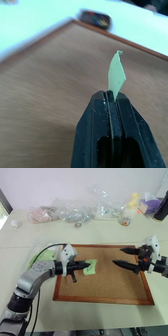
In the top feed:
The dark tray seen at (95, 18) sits 0.379 m from the camera.
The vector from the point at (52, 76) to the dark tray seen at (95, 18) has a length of 0.253 m.
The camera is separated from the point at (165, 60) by 0.295 m.
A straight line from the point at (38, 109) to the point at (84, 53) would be 0.137 m long.
